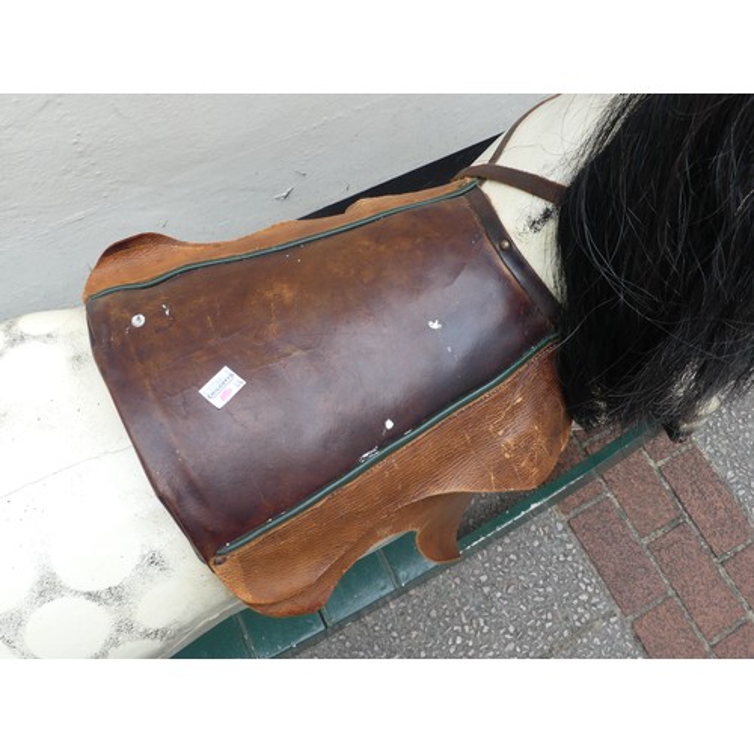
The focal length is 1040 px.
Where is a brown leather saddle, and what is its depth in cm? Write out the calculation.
Position in the image: (334, 380)
Endpoints: (125, 426), (551, 335)
Span in pixels = sqrt((551 - 125)^2 + (426 - 335)^2) = 436 px
Real span: about 44.4 cm
Distance = focal length * real span / span in pixels = 1040 * 44.4 / 436 = 105.9 cm
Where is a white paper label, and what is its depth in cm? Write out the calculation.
Position in the image: (222, 386)
Endpoints: (208, 400), (236, 374)
Span in pixels = sqrt((236 - 208)^2 + (400 - 374)^2) = 38 px
Real span: about 3.7 cm
Distance = focal length * real span / span in pixels = 1040 * 3.7 / 38 = 101.3 cm
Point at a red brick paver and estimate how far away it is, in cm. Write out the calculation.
Position in the image: (697, 581)
Endpoints: (667, 534), (726, 628)
Span in pixels = sqrt((726 - 667)^2 + (628 - 534)^2) = 111 px
Real span: about 18.6 cm
Distance = focal length * real span / span in pixels = 1040 * 18.6 / 111 = 174.3 cm
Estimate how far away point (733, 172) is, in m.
0.925
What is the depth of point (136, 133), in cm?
139.6
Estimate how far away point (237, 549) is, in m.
1.045
